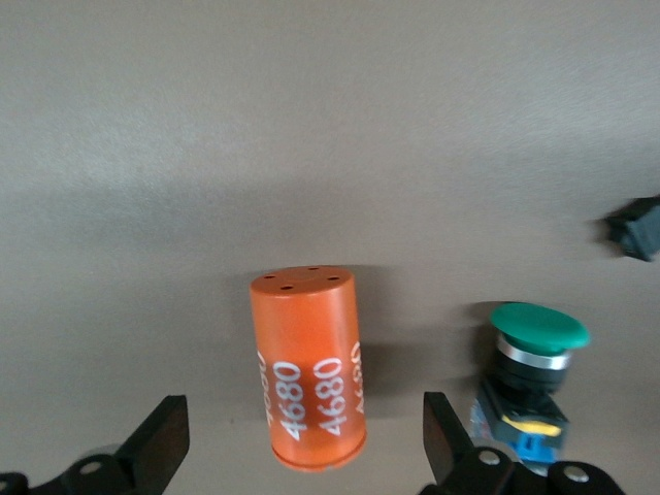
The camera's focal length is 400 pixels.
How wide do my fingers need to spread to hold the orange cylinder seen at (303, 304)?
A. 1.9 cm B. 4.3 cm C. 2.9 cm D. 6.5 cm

B

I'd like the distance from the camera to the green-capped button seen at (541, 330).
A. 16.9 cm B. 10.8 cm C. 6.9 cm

A

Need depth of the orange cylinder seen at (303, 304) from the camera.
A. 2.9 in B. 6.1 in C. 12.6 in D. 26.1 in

B

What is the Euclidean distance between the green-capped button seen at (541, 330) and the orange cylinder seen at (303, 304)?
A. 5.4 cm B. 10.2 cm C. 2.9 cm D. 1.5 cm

B

